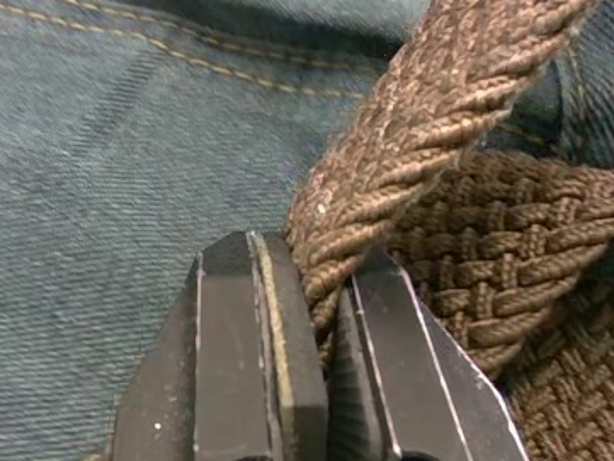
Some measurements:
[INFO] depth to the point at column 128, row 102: 123 mm
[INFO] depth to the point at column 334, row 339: 73 mm
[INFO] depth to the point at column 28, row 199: 112 mm
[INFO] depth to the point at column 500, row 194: 95 mm
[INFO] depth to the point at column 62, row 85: 124 mm
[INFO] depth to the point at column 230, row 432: 57 mm
